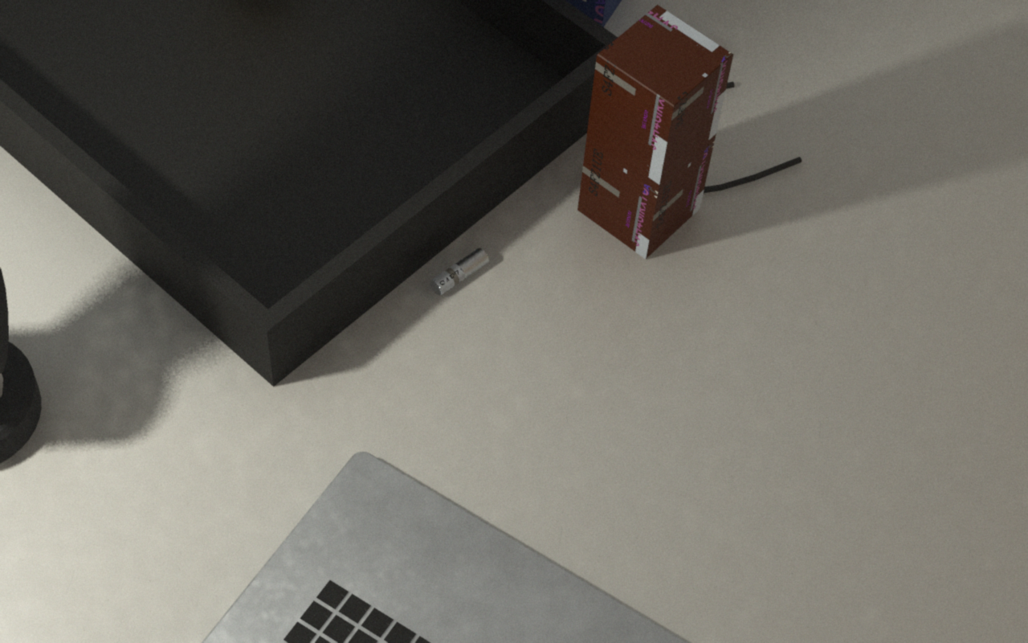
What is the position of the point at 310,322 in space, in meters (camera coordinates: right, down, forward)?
(-0.152, 0.001, 1.316)

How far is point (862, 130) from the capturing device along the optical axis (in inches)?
59.31

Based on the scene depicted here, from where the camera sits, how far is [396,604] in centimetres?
122.6

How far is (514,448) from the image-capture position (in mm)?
1315

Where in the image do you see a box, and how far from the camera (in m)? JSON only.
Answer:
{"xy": [652, 129], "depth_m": 1.300}

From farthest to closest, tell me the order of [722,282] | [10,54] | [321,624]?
1. [10,54]
2. [722,282]
3. [321,624]

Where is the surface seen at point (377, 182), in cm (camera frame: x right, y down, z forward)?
(-11.2, -11.4, 144.6)

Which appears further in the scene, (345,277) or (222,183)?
(222,183)

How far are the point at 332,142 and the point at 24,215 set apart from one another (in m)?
0.256

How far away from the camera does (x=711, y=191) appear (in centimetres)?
145.8

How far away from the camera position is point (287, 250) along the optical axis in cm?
140.3

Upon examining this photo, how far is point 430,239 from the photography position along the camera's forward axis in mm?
1387

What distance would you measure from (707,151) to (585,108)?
12.9cm

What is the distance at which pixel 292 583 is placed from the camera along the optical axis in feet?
4.040

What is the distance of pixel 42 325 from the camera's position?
4.448ft

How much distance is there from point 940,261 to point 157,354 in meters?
0.630

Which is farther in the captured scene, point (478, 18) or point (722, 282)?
point (478, 18)

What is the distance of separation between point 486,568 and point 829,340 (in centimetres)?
34.0
